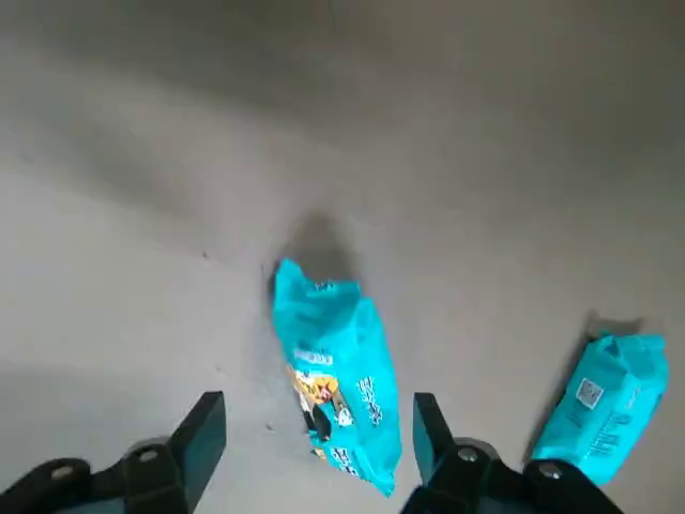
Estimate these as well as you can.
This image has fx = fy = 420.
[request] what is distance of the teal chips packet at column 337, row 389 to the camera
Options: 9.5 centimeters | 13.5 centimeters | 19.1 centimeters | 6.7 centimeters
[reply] 19.1 centimeters
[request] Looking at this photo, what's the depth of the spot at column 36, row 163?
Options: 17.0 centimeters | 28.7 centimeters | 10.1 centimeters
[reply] 17.0 centimeters
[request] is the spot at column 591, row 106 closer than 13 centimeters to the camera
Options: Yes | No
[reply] No
